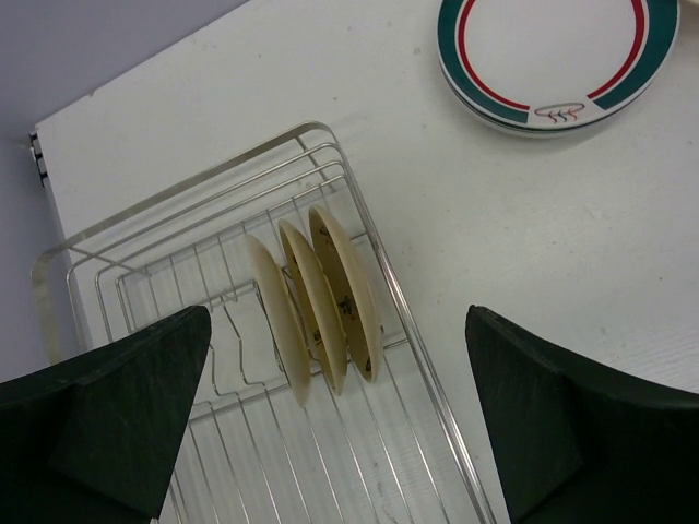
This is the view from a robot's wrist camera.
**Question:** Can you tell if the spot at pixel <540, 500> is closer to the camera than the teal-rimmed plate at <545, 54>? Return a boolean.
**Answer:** true

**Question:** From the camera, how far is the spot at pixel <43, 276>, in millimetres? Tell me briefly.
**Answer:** The range from the camera to the spot at pixel <43, 276> is 395 mm.

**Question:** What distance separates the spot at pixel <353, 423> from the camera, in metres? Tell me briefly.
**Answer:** The spot at pixel <353, 423> is at a depth of 0.406 m.

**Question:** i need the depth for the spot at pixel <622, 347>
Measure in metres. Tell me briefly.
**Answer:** Relative to the camera, the spot at pixel <622, 347> sits at a depth of 0.364 m.

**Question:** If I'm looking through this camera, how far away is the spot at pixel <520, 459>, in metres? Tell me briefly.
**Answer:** Along the camera's viewing axis, the spot at pixel <520, 459> is 0.103 m out.

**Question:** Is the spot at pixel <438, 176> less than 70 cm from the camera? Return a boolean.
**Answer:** true

